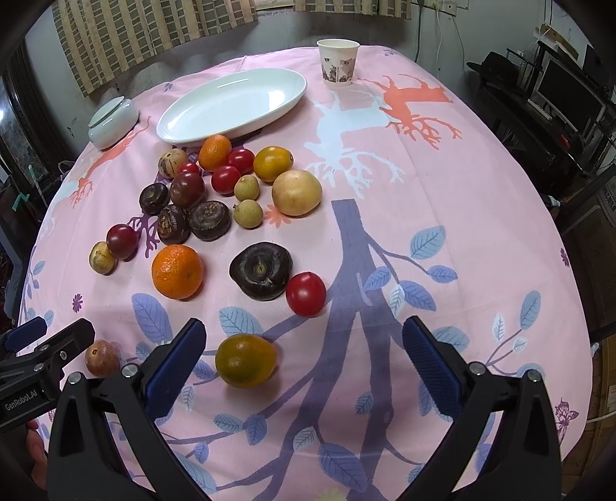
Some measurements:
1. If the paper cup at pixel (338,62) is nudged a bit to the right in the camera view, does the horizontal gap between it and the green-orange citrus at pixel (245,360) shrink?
no
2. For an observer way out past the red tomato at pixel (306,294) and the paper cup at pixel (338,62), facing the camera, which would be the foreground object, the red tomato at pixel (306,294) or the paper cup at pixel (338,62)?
the paper cup
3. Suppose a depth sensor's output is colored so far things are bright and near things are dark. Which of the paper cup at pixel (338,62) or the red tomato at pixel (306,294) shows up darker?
the red tomato
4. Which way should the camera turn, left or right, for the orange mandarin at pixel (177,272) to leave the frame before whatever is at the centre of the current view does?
right
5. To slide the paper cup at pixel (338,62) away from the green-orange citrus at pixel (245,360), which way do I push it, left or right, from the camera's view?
right
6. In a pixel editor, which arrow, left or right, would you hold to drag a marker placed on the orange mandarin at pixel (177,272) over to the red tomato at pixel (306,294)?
right
